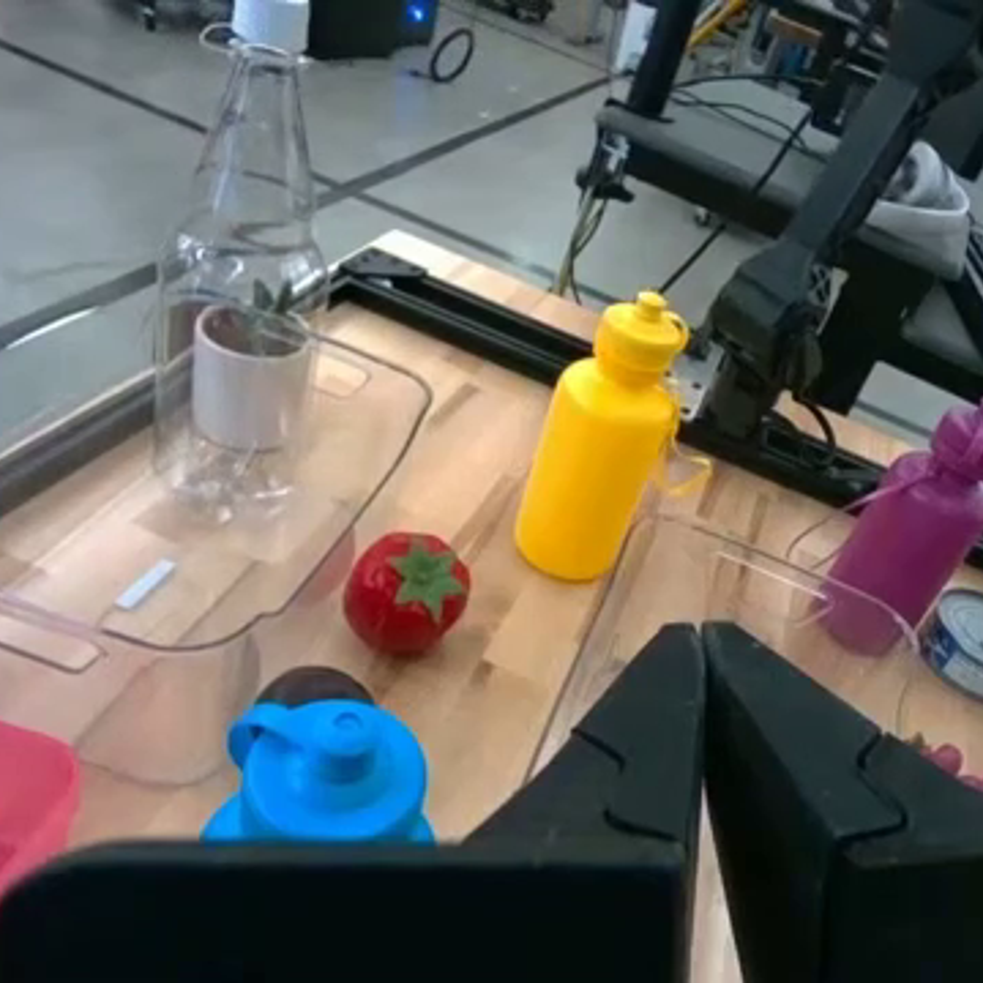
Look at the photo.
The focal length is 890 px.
<question>Viewing this photo upside down, on which side of the blue bottle at [326, 754] does the cap at [643, 329] appear: right or left?</question>
<answer>left</answer>
<question>If a robot wrongly reported which side of the cap at [643, 329] the blue bottle at [326, 754] is on, what did it report, right or left?</question>
<answer>right</answer>
